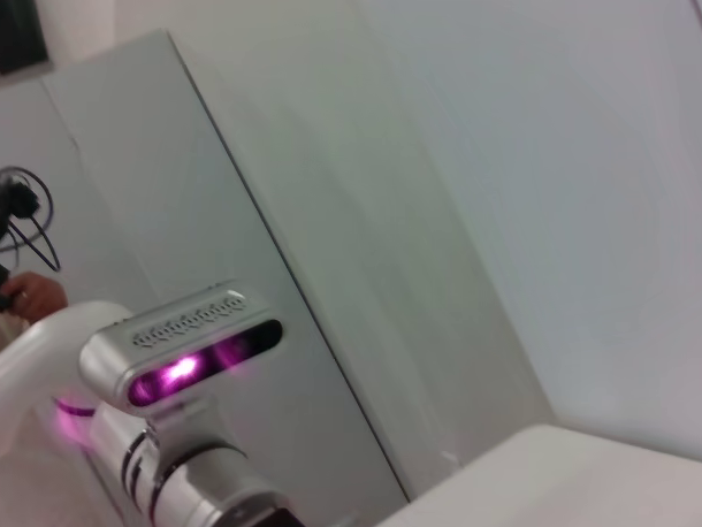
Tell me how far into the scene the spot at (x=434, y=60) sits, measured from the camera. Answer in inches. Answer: 27.2 inches
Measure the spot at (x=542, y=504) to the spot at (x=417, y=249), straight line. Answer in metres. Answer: 0.473 metres
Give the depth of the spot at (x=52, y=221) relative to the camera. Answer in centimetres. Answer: 148.9 centimetres
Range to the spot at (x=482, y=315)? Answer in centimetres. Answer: 100.7 centimetres
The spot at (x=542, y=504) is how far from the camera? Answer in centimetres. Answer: 68.4 centimetres
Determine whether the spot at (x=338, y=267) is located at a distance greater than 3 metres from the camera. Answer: no
